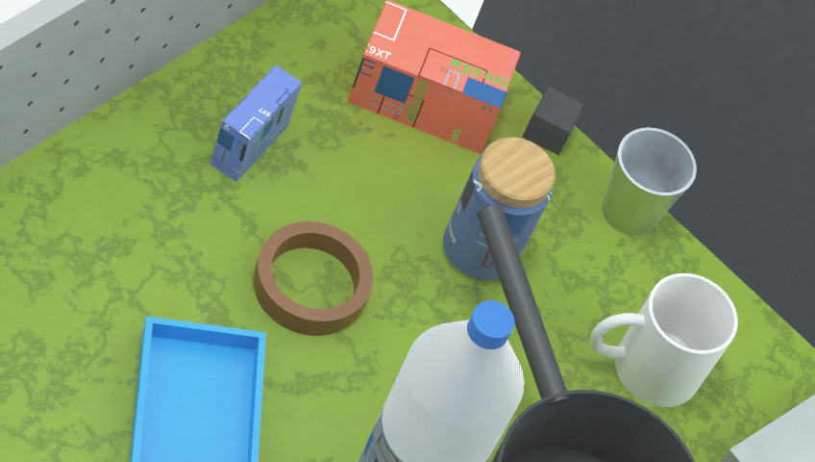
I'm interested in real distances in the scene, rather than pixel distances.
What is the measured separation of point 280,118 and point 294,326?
7.67 inches

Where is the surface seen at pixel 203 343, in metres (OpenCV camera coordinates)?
(-0.169, 0.093, 1.787)

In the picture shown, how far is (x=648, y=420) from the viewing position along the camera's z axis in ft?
5.729

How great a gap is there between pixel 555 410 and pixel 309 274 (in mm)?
252

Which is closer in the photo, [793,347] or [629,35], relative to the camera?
[793,347]

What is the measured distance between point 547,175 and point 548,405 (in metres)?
0.199

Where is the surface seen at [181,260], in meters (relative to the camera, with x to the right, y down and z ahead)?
(-0.192, 0.025, 1.830)

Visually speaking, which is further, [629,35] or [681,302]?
[629,35]

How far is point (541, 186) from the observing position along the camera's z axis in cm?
179.8

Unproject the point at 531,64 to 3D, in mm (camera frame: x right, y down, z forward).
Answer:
(145, -195, 2524)

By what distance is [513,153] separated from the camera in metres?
1.810

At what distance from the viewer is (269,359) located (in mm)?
1797

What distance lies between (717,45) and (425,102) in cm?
47.9

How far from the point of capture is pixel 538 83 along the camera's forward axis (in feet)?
8.312

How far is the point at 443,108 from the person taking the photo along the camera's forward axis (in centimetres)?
193.1

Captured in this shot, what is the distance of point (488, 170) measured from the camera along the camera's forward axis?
179.4cm

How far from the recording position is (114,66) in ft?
6.113

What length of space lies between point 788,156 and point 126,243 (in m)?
0.801

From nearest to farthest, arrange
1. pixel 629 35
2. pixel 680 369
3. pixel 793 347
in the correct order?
pixel 680 369
pixel 793 347
pixel 629 35

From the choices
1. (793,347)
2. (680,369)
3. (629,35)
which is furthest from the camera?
(629,35)

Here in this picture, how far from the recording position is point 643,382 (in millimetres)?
1842

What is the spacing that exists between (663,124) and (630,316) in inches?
25.39
